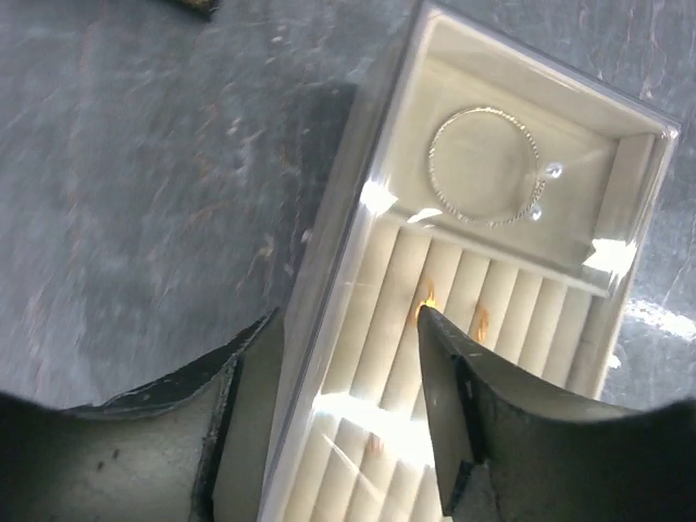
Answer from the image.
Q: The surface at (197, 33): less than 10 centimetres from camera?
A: Nope
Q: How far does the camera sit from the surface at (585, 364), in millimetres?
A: 204 millimetres
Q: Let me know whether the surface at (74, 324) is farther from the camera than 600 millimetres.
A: Nope
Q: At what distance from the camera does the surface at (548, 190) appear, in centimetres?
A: 22.1 centimetres
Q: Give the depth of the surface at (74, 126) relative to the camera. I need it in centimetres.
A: 22.8 centimetres
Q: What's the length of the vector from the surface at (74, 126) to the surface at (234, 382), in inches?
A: 8.3 inches
